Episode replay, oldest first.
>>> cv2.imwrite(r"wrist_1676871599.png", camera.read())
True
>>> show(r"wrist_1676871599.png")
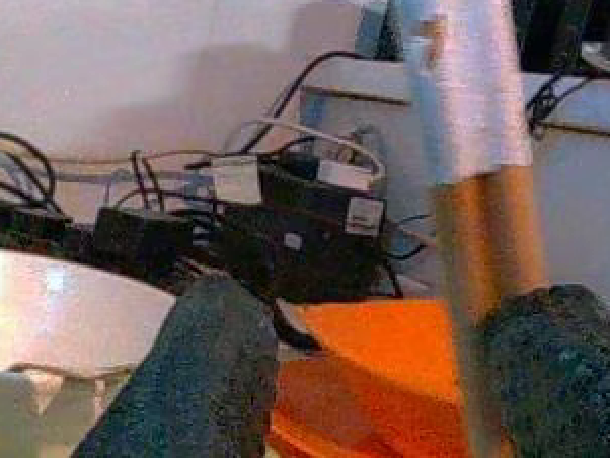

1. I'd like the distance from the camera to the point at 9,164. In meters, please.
0.756 metres
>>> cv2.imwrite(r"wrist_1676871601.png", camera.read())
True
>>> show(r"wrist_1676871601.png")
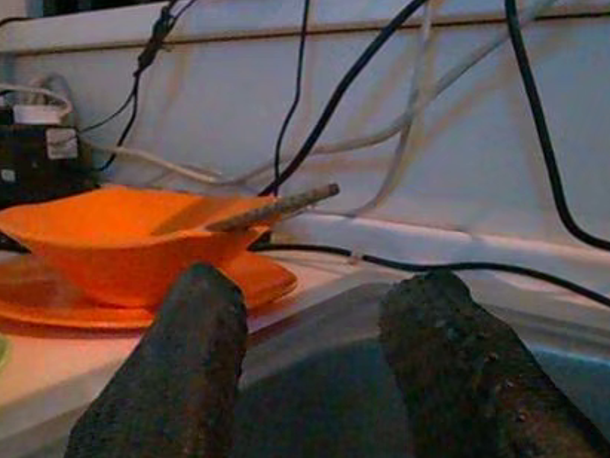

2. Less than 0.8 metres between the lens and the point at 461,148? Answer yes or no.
yes
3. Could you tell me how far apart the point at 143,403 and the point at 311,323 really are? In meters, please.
0.317 metres
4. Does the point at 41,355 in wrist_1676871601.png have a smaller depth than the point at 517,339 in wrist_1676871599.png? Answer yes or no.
no
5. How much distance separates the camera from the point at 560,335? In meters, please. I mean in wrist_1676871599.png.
0.087 metres
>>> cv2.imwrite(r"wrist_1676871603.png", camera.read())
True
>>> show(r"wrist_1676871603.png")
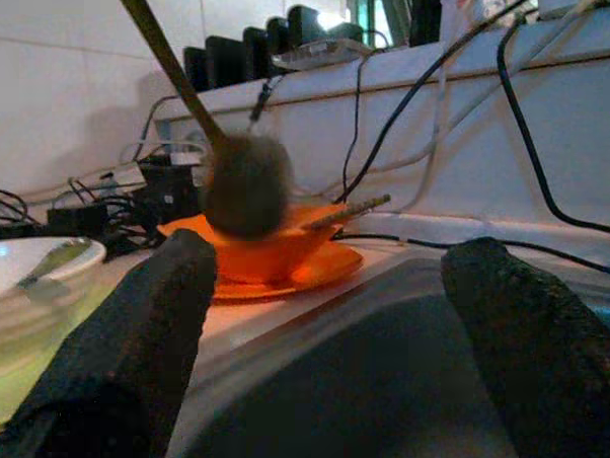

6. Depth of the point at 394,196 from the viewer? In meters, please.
0.516 metres
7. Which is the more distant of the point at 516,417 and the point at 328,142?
the point at 328,142
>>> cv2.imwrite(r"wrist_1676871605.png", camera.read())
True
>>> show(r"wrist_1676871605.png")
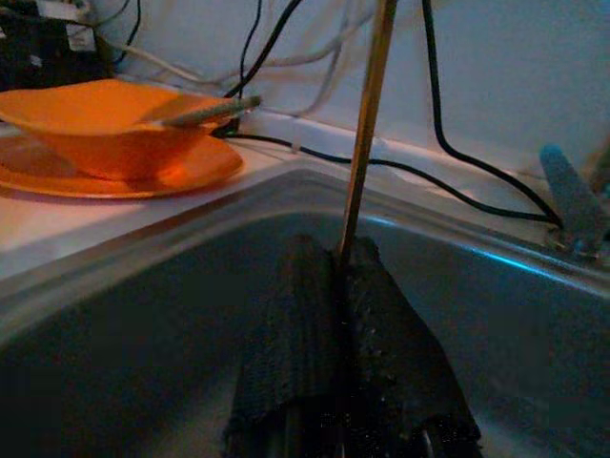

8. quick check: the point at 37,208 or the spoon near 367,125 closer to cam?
the spoon near 367,125
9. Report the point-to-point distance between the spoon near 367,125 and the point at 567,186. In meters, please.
0.262 metres
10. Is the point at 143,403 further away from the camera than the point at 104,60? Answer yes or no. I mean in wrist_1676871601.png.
no
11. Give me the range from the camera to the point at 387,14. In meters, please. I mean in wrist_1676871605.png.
0.063 metres
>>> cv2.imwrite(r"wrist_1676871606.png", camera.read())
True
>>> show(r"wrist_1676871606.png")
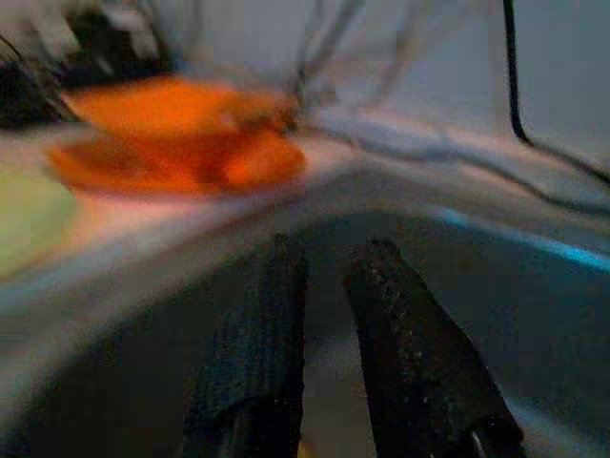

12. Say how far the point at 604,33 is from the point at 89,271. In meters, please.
0.394 metres
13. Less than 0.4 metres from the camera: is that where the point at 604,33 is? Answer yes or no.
yes
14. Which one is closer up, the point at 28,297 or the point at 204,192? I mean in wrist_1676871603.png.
the point at 204,192
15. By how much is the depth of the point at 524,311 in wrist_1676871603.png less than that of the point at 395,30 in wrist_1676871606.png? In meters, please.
0.306 metres
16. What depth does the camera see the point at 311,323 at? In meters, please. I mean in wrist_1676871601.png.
0.377 metres
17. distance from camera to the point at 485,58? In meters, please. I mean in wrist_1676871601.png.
0.430 metres
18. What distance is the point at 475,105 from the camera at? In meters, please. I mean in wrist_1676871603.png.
0.368 metres
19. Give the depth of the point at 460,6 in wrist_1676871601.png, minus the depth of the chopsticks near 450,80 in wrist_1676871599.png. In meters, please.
0.330 metres
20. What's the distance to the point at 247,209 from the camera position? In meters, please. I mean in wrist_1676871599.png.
0.738 metres
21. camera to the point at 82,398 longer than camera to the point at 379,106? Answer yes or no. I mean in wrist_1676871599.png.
no
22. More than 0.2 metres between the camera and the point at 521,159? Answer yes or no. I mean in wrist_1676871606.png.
yes
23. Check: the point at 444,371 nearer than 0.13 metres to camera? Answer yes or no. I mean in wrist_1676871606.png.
yes
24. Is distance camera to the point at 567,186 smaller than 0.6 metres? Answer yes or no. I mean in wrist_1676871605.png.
yes
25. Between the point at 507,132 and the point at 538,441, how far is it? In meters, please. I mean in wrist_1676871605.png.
0.258 metres
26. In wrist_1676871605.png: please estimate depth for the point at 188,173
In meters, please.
0.350 metres
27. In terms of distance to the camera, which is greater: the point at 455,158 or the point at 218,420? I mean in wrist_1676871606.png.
the point at 455,158
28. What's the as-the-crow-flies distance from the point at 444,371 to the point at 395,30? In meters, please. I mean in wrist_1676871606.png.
0.392 metres
